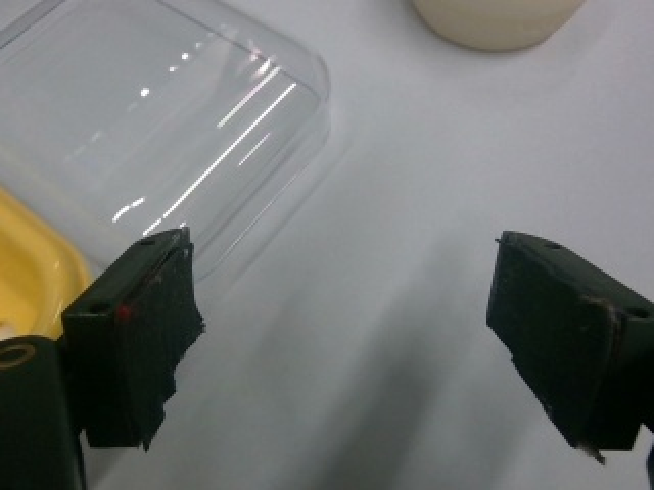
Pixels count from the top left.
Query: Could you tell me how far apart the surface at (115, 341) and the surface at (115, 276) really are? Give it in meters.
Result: 0.015
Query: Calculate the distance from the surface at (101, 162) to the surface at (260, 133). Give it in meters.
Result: 0.057
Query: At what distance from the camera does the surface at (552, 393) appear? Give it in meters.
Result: 0.079
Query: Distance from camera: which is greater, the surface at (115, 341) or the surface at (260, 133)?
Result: surface at (260, 133)
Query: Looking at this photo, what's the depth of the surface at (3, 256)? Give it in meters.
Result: 0.112
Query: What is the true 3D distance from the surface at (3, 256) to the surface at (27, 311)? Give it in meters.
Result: 0.017
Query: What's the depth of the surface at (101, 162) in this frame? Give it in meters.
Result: 0.151
